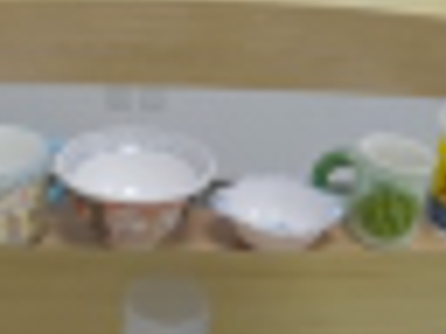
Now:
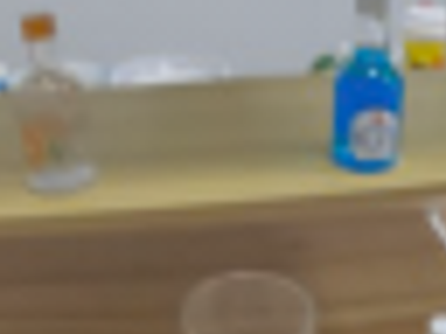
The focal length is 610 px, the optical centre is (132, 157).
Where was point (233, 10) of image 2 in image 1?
hidden
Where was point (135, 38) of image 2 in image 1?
hidden
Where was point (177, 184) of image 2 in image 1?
out of view
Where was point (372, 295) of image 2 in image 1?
out of view
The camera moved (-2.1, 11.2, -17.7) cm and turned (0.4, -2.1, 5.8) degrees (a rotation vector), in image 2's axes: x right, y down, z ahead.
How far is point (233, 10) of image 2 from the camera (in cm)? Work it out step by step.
Same point in image 1: hidden, so can't triangulate
Estimated depth ~ 208.3 cm
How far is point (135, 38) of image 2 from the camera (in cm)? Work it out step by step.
Same point in image 1: hidden, so can't triangulate
Estimated depth ~ 213.3 cm
